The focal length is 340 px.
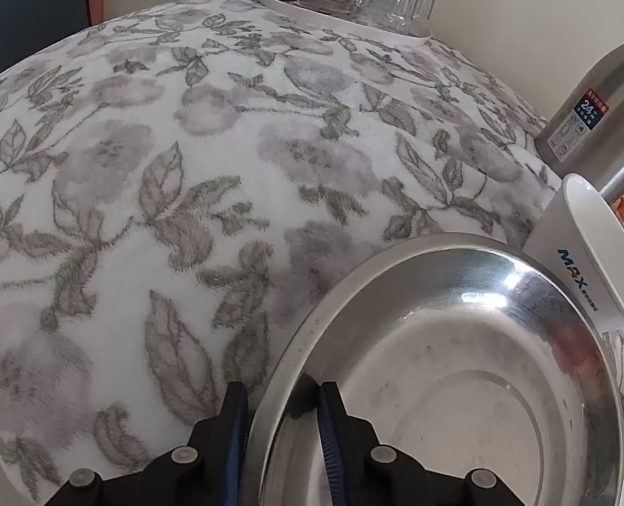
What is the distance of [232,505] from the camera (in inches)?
2.48

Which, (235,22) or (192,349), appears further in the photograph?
(235,22)

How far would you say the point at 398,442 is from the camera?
12.5cm

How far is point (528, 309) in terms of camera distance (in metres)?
0.164

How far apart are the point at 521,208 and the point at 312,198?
0.184m

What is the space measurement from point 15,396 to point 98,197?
0.111 metres

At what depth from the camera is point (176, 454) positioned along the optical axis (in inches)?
2.60

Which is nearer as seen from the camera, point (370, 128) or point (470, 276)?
point (470, 276)

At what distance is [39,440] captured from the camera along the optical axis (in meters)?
0.087

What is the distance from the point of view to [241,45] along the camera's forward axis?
0.909 feet

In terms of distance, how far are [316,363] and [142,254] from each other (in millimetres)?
95

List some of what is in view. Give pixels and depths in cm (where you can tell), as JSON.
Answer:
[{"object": "floral tablecloth", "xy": [127, 214], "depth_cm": 15.2}, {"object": "stainless thermos jug", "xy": [619, 104]}]

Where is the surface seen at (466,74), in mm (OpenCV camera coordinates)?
(223, -263, 397)

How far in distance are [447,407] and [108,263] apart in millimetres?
174

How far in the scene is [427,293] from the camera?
0.500 feet

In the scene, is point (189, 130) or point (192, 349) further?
point (189, 130)

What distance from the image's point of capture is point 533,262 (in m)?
0.159

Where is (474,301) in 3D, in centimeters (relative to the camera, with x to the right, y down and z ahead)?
(8.7, 2.3, 16.3)
